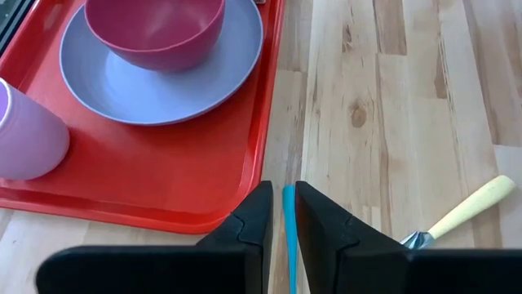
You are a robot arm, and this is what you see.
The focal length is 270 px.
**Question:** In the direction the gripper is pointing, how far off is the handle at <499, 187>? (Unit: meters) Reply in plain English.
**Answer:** The remaining forward travel before the fingers are even with the handle at <499, 187> is 0.148m.

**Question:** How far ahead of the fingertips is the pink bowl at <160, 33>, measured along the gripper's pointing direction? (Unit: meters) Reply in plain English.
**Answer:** Only counting the approach direction, the pink bowl at <160, 33> is forward of the fingertip plane by 0.286m.

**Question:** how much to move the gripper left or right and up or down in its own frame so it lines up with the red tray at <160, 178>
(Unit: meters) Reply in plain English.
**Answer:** In the end effector's frame, pointing the fingers straight at the red tray at <160, 178> calls for a shift of 0.126m left and 0.076m down.

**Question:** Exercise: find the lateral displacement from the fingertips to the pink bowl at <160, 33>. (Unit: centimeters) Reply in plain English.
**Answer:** For the fingers to line up with the pink bowl at <160, 33>, the hand should shift 14.8cm left.

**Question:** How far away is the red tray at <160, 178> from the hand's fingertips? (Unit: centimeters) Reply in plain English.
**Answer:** Distance from the claw tips to the red tray at <160, 178> is estimated at 22.6cm.

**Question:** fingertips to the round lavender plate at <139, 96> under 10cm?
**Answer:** No.

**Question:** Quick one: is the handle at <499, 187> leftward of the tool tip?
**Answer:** No.

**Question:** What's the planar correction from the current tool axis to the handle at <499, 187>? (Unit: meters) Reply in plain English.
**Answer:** The in-plane displacement from the gripper axis to the handle at <499, 187> amounts to 0.237m right and 0.075m down.

